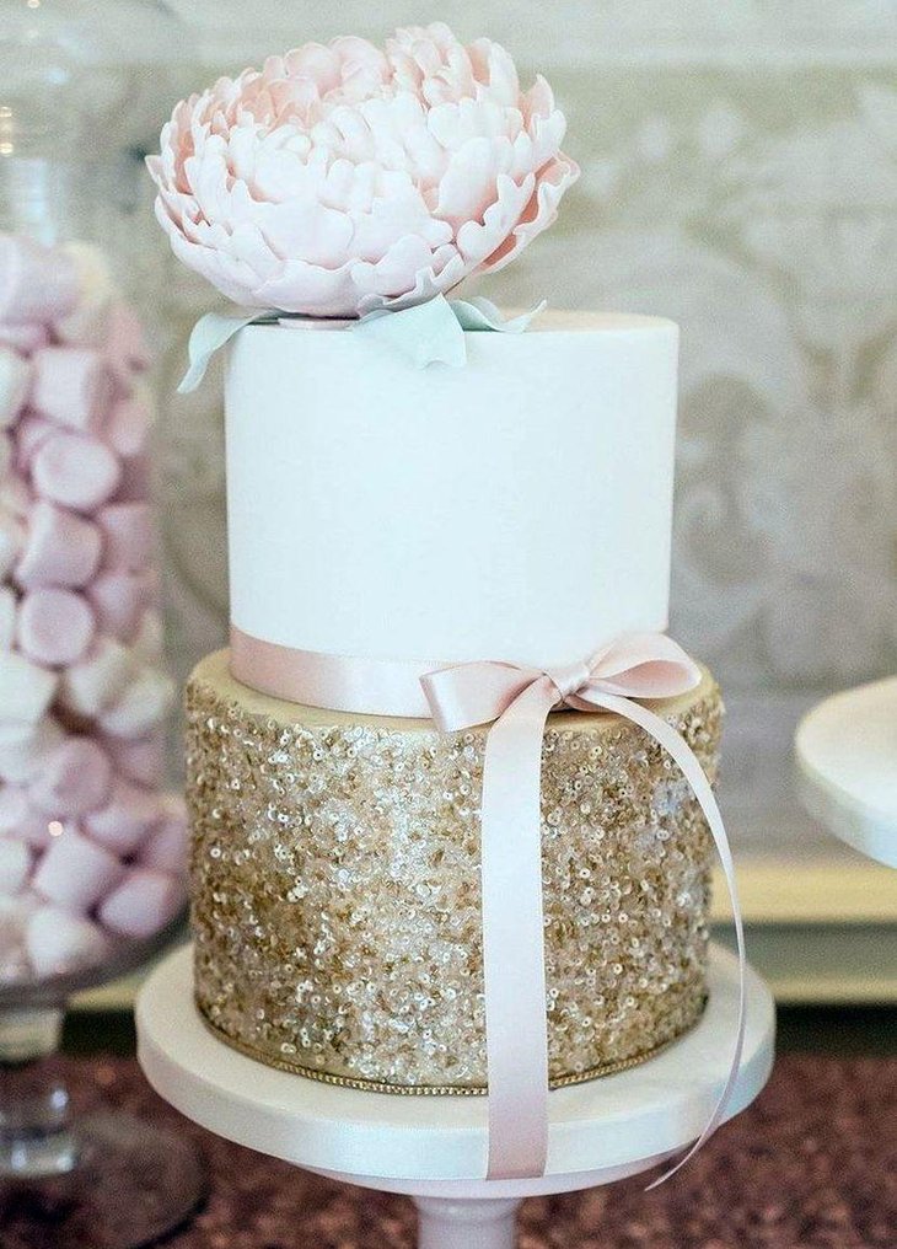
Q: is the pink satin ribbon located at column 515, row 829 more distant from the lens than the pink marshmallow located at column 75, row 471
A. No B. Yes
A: A
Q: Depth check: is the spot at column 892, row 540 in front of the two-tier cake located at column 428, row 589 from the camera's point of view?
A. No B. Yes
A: A
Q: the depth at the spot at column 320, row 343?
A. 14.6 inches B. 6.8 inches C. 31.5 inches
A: C
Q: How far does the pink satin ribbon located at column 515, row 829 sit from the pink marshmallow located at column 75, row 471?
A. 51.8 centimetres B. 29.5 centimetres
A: B
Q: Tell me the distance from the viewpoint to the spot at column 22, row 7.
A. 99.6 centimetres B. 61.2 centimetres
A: A
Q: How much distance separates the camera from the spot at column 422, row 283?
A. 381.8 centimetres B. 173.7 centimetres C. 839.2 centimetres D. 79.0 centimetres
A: D
